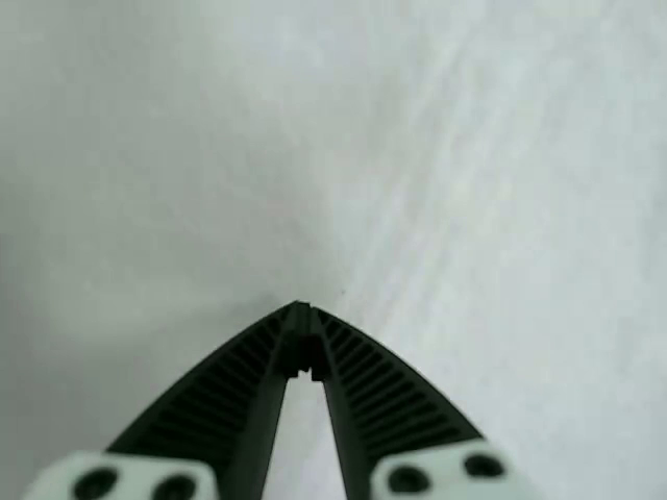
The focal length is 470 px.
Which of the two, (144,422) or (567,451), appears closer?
(144,422)

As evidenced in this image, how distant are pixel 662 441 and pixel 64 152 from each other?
0.184 metres

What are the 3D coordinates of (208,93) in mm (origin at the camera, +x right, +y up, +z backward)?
(-32, 41, -124)

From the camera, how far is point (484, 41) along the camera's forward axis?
117 mm

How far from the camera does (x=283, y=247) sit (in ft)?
0.425

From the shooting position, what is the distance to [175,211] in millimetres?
130

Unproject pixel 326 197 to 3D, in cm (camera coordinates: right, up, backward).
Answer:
(-0.2, 1.4, -12.6)

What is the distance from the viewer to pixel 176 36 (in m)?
0.122

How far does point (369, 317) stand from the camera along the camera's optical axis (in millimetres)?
131

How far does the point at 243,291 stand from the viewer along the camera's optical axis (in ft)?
0.435

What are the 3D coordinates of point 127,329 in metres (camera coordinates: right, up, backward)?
(-0.060, -0.023, -0.137)

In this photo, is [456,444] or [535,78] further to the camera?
[535,78]

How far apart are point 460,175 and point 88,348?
4.60 inches

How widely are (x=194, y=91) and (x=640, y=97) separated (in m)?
0.113

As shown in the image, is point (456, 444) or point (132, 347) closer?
point (456, 444)

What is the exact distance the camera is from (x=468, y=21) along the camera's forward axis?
0.381 ft

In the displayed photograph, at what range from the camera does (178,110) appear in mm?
125

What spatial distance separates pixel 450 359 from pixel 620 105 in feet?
0.257

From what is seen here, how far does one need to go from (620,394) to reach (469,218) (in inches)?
2.56

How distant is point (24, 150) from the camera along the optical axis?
0.426ft

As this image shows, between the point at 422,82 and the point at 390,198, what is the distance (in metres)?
0.030
